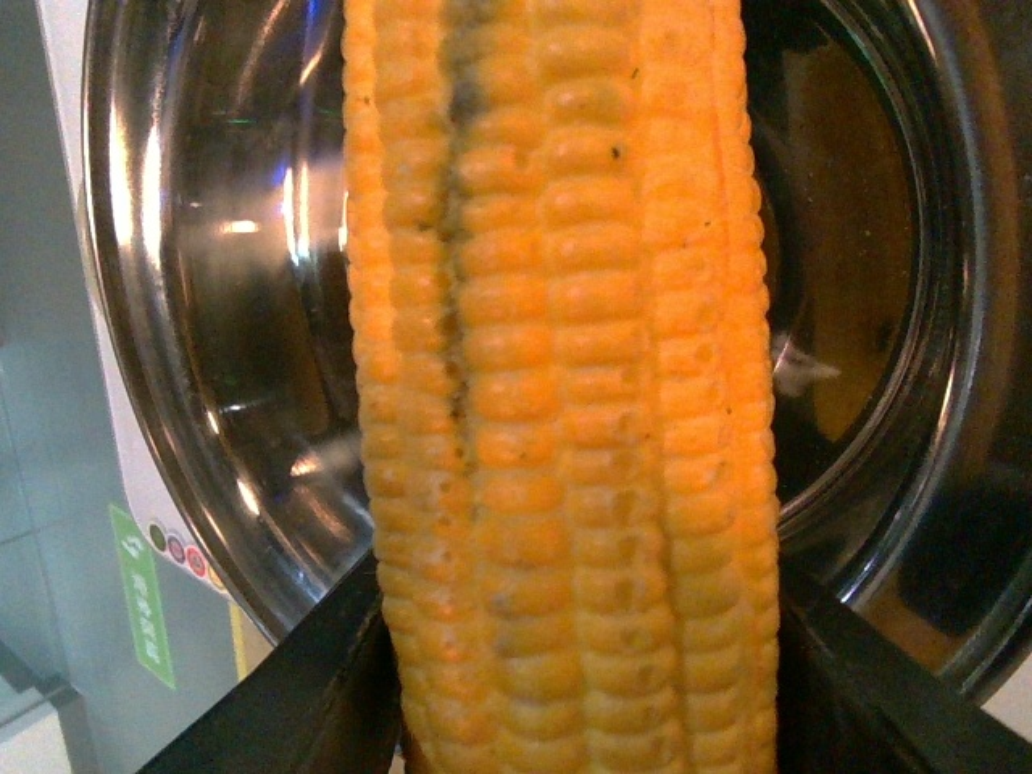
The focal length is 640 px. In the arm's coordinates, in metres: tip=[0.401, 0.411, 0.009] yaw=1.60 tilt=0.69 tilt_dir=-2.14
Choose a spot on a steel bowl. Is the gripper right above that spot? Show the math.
Steel bowl: at (212, 323)
Spot straight below the gripper: (566, 538)
Gap right in the image ≈ -0.150 m
Gap up in the image ≈ 0.025 m
Image right, in the arm's axes = (cos(yaw), sin(yaw)) = (cos(1.60), sin(1.60)) = (-0.029, 1.000)
Image up, in the arm's axes = (-sin(yaw), cos(yaw)) = (-1.000, -0.029)
Move = gap right × image right + gap up × image up = -0.150 × (-0.029, 1.000) + 0.025 × (-1.000, -0.029) = (-0.021, -0.151) m
Goal = tip + move = (0.401, 0.411) + (-0.021, -0.151) = (0.380, 0.260) m
Distance to move = √((-0.021)² + (-0.151)²) = 0.152 m
Lined up (within 0.02 m)? 0.152 ≥ 0.02, so no
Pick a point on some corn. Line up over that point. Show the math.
Corn: at (565, 405)
Spot straight below the gripper: (566, 538)
Gap right in the image ≈ 0.016 m
Gap up in the image ≈ 0.027 m
Image right, in the arm's axes = (cos(yaw), sin(yaw)) = (cos(1.60), sin(1.60)) = (-0.029, 1.000)
Image up, in the arm's axes = (-sin(yaw), cos(yaw)) = (-1.000, -0.029)
Move = gap right × image right + gap up × image up = 0.016 × (-0.029, 1.000) + 0.027 × (-1.000, -0.029) = (-0.027, 0.015) m
Goal = tip + move = (0.401, 0.411) + (-0.027, 0.015) = (0.374, 0.426) m
Distance to move = √((-0.027)² + 0.015²) = 0.031 m
Already lined up (within 0.02 m)? 0.031 ≥ 0.02, so no
